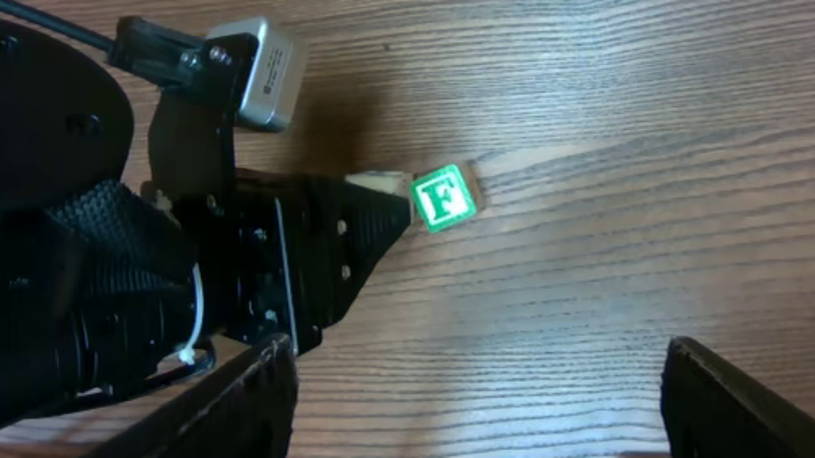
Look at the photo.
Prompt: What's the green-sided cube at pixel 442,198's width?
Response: 3.1 centimetres

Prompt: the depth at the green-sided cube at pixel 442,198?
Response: 28.7 centimetres

